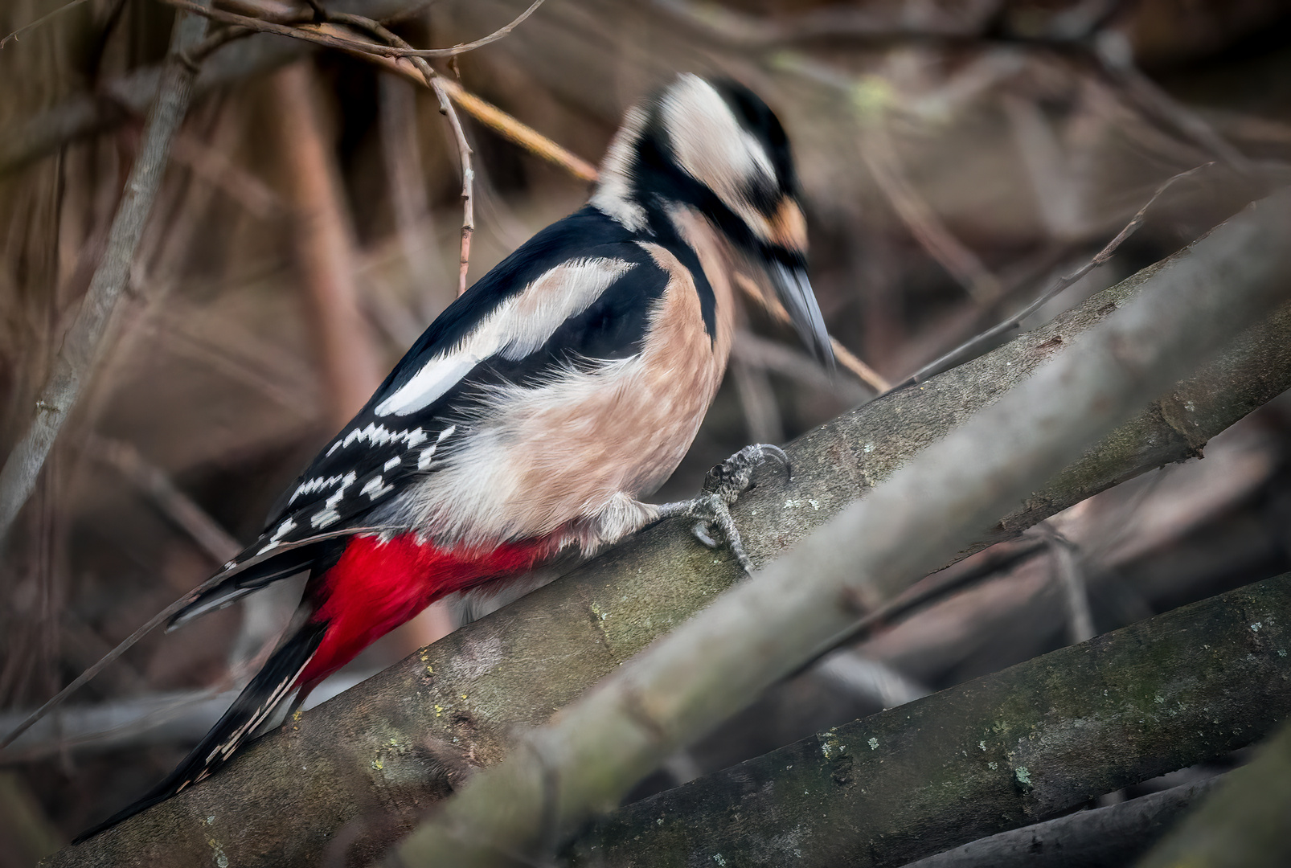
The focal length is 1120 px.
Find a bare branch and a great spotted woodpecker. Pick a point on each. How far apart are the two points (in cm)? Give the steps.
Bare branch: at (1045, 295), depth ≈ 24.2 cm
Great spotted woodpecker: at (537, 401), depth ≈ 27.3 cm
Offset in the image plane ≈ 11.4 cm
Depth offset = 27.3 − 24.2 = 3.1 cm
Distance = √(offset in the image plane² + depth offset²) = √(11.4² + 3.1²) = 11.8 cm
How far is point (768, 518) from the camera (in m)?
0.24
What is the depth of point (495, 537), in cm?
26.8
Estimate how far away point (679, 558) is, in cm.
24.0
